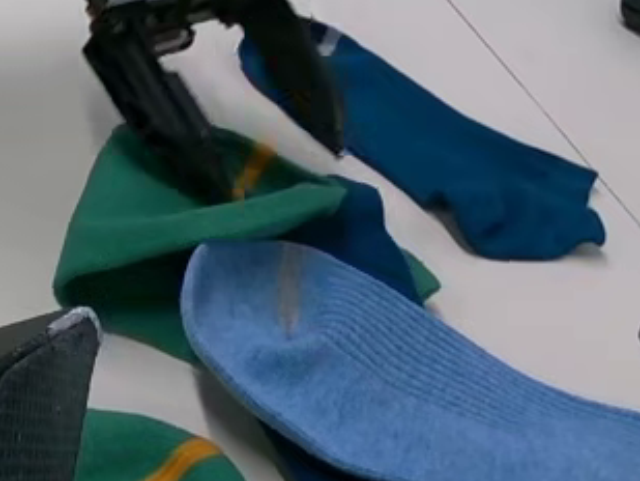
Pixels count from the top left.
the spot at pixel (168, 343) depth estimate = 26.8 centimetres
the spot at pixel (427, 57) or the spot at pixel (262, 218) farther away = The spot at pixel (427, 57)
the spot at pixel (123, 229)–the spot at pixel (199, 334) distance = 5.1 centimetres
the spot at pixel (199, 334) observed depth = 24.5 centimetres
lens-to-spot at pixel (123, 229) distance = 27.1 centimetres
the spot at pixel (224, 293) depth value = 26.4 centimetres
